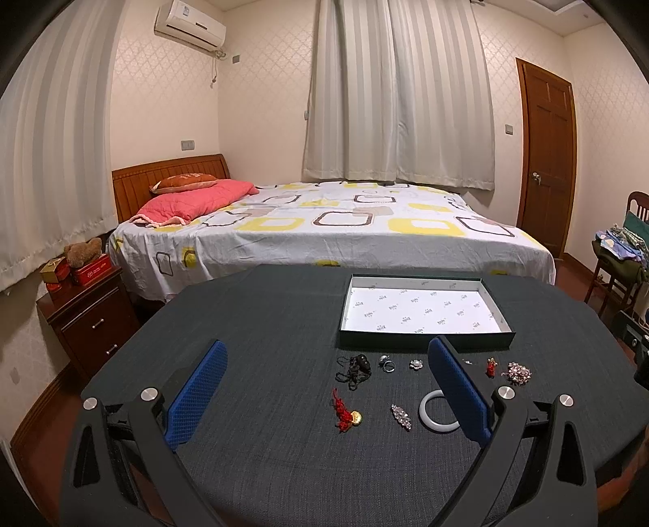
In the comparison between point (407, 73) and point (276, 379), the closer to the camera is point (276, 379).
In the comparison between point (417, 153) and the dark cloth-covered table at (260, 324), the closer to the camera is the dark cloth-covered table at (260, 324).
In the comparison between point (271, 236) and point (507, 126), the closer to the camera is point (271, 236).
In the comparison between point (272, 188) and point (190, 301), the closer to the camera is point (190, 301).
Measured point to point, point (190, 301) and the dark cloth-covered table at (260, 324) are 22.9 centimeters apart.
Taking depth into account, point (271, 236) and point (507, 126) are 224.1 centimeters apart.
